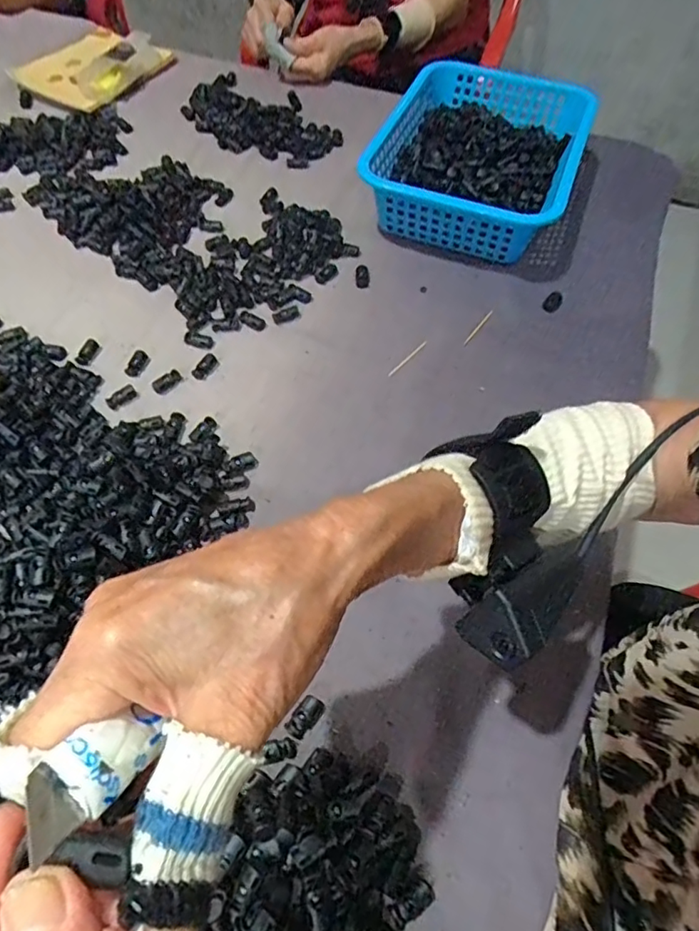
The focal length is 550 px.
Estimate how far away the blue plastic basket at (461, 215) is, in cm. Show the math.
Endpoints: (363, 150), (567, 204)
Physical size: about 25.0 cm
Size in the image = sqrt((567 - 363)^2 + (204 - 150)^2) = 211 px
Depth = focal length * physical size / size in the image = 550 * 25.0 / 211 = 65.2 cm
